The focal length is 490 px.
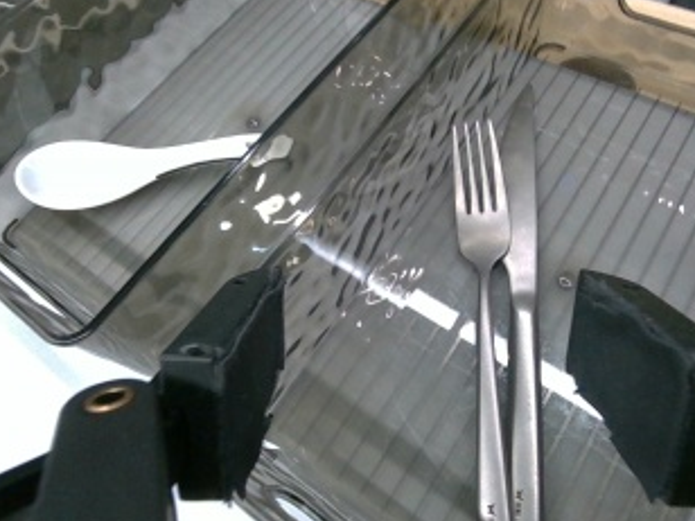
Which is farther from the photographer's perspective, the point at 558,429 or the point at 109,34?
the point at 109,34

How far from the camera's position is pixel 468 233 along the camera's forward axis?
0.715 feet

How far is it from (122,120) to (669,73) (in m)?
0.295

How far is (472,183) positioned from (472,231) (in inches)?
0.98

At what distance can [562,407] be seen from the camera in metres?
0.185

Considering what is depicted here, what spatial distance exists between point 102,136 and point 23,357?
0.129m

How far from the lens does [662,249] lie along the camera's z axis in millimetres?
203

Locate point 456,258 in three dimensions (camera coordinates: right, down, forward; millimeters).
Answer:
(49, -1, 217)

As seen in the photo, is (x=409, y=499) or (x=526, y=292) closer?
(x=409, y=499)

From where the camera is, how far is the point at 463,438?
0.185 m

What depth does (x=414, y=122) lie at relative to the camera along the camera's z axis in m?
0.189

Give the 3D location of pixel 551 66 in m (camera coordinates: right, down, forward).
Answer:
(0.110, -0.105, 0.257)

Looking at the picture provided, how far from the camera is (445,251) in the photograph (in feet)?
0.719

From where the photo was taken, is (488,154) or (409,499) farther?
(488,154)

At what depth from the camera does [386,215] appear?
0.682 feet

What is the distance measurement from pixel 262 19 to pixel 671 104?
23.8 centimetres

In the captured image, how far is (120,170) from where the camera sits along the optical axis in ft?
0.867
